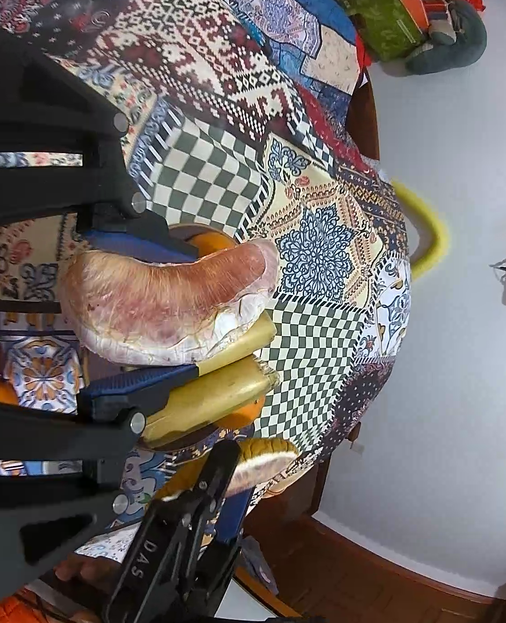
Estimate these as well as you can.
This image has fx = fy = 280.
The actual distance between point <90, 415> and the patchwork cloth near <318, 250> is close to 31 cm.
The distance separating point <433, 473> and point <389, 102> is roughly 197 cm.
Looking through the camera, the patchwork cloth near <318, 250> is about 33 cm away.
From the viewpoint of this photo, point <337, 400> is 45 cm away.
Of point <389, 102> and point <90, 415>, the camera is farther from point <389, 102>.
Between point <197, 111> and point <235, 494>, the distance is 30 cm.
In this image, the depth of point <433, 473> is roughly 110 cm.
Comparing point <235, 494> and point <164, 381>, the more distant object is point <235, 494>.
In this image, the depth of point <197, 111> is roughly 18 cm.
